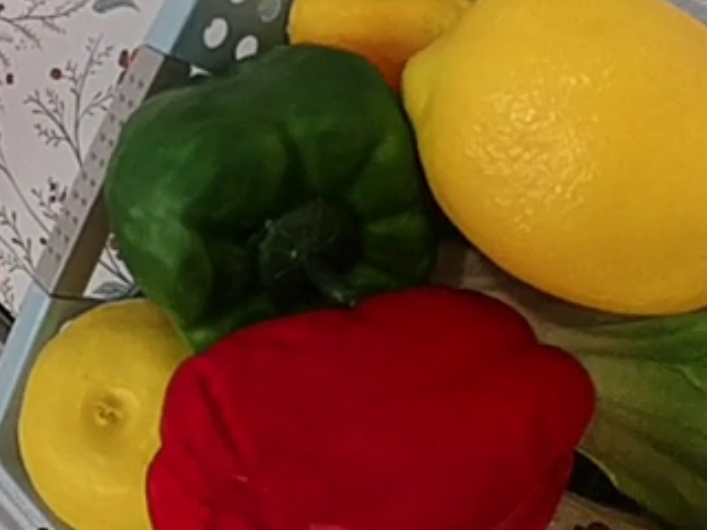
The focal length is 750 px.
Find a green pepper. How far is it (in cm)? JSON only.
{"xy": [264, 191], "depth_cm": 14.6}
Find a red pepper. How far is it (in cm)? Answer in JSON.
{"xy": [363, 467], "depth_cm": 11.3}
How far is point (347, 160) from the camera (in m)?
0.149
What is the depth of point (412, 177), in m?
0.153
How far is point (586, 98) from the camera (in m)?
0.126
